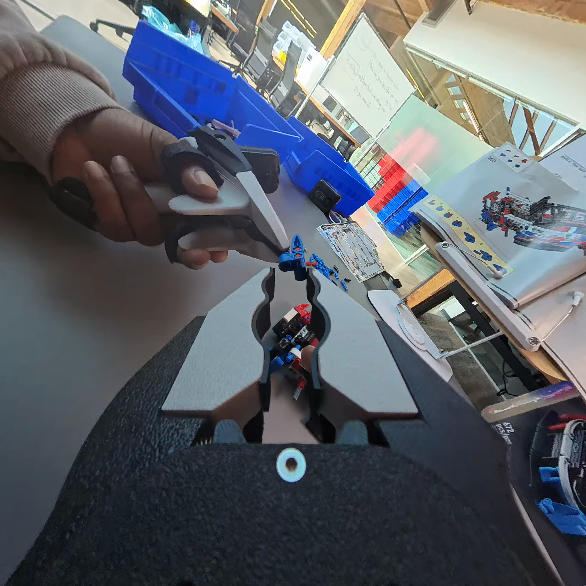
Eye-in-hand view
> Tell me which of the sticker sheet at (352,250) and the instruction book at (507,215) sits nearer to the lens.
The instruction book, by the look of it.
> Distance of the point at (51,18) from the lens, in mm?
Maybe 1840 mm.
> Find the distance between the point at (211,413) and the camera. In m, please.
0.063 m.
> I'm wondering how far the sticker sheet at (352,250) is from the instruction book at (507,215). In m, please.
Around 0.282 m.
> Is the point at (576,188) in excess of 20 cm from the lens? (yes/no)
yes
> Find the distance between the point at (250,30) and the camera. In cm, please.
418.4 cm, roughly.
